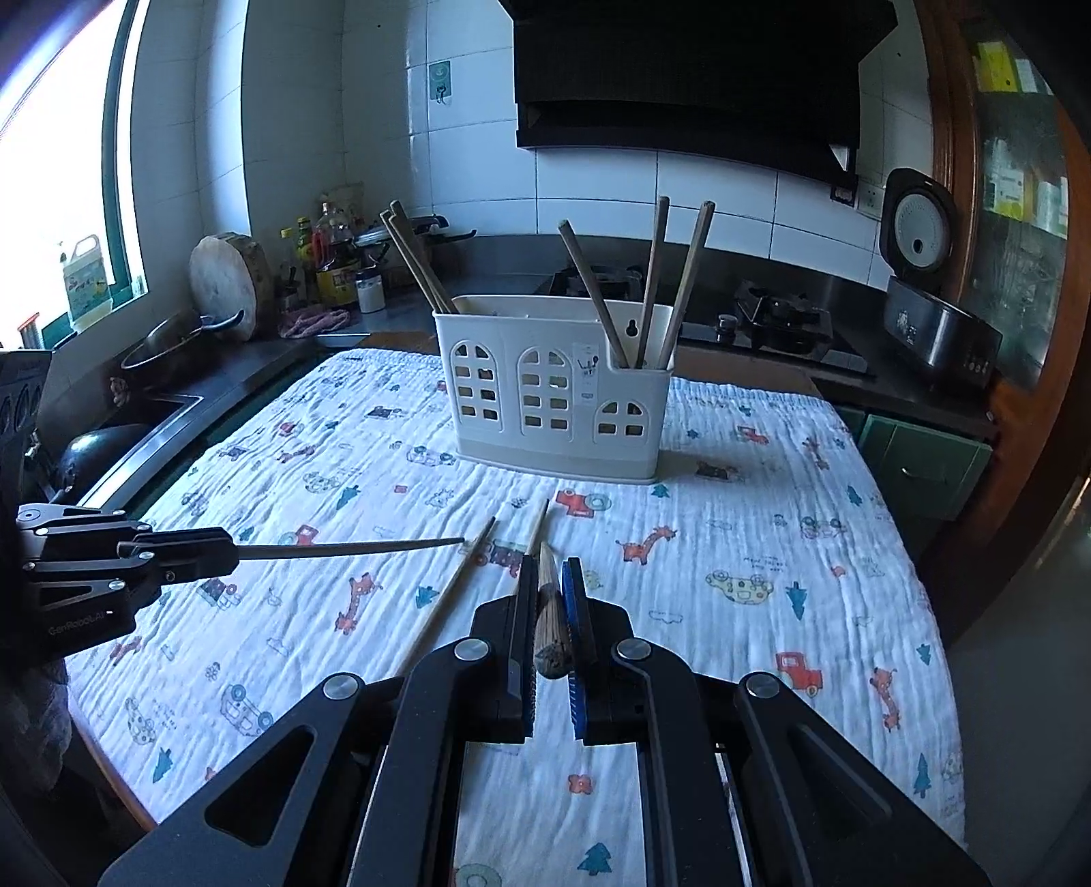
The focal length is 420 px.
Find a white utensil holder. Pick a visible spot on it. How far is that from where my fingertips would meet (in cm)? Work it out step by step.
Where the fingertips would meet: pixel (547, 580), depth ≈ 12.9 cm
White utensil holder: pixel (539, 396), depth ≈ 33.4 cm
Ahead = object depth - fingertip depth = 33.4 - 12.9 = 20.5 cm
Right of the fingertips ≈ -0.4 cm
Down from the fingertips ≈ -9.1 cm
Straight-line distance = sqrt(ahead^2 + right^2 + down^2) = sqrt(20.5^2 + (-0.4)^2 + (-9.1)^2) = 22.4 cm
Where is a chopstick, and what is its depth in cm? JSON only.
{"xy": [588, 278], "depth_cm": 23.5}
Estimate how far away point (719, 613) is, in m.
0.252
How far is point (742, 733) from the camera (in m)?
0.055
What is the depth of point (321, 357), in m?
0.837
